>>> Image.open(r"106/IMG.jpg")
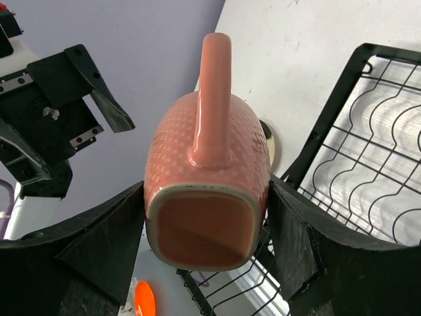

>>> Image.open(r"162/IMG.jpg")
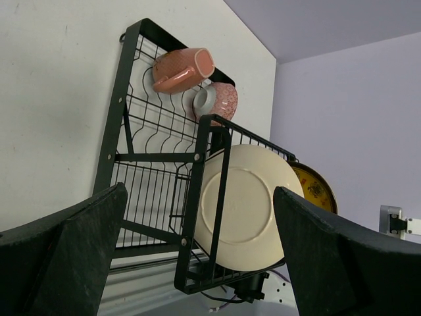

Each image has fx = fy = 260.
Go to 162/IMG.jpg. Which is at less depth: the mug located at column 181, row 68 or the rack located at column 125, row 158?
The rack

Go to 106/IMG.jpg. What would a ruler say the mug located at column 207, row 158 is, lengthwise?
11.6 cm

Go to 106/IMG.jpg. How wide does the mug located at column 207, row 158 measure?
6.3 cm

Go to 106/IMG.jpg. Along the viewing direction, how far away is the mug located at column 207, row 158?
10.9 cm

